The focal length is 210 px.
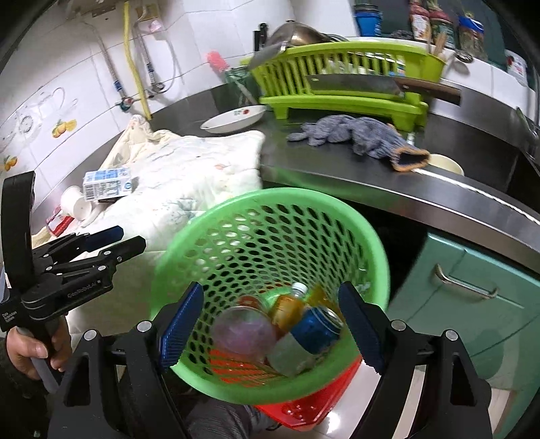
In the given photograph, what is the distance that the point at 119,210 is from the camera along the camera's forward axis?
0.312m

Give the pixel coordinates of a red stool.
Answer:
[324, 398]

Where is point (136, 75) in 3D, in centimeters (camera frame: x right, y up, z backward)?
(-47.0, 55.0, -46.7)

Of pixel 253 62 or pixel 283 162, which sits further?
pixel 253 62

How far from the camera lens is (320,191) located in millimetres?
274

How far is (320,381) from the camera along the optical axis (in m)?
0.124

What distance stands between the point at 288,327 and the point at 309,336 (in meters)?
0.081

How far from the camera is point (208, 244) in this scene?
308mm

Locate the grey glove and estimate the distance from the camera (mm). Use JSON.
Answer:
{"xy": [358, 137], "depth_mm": 233}

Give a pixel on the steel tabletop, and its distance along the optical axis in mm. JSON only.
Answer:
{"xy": [338, 176], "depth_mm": 246}

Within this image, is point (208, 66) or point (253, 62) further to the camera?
point (208, 66)

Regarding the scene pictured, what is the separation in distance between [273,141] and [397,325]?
0.366m

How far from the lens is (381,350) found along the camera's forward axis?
6.1 cm

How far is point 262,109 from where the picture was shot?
50.1 cm

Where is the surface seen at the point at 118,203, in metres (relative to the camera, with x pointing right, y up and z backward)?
(-0.300, 0.054, -0.334)

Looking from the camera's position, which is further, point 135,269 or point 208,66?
point 208,66

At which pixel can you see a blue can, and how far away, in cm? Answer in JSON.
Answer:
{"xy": [317, 326], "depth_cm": 24.4}

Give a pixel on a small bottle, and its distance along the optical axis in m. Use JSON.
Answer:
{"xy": [290, 306], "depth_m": 0.348}

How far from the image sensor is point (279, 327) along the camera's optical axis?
0.319 m

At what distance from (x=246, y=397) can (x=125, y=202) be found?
0.372 metres

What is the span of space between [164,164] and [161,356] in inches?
17.31

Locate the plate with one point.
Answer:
(233, 120)

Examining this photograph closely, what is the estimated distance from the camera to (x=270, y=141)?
1.215 feet
